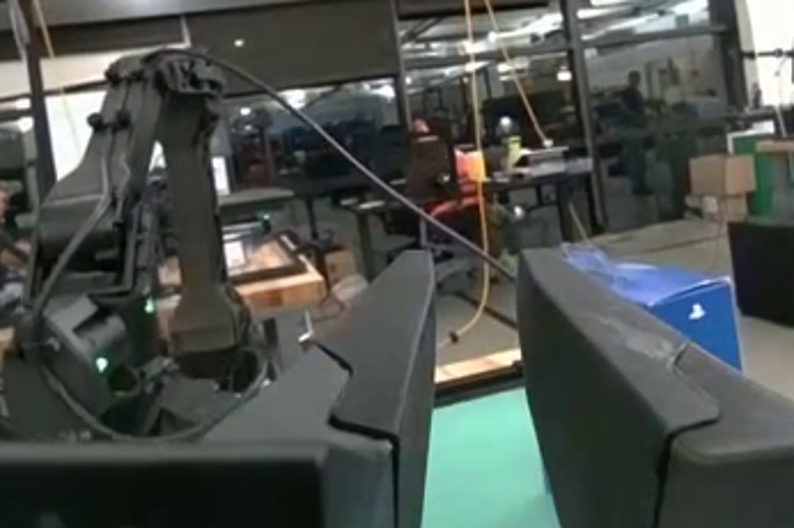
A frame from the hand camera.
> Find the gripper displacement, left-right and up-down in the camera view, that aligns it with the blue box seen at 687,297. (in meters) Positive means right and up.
[+0.152, -0.181]
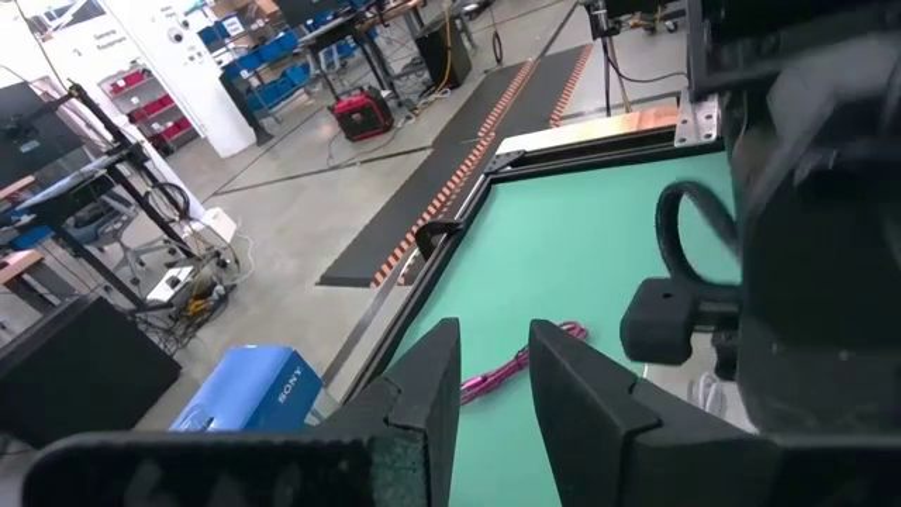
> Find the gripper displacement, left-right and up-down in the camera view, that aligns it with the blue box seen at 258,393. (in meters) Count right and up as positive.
[-0.137, -0.126]
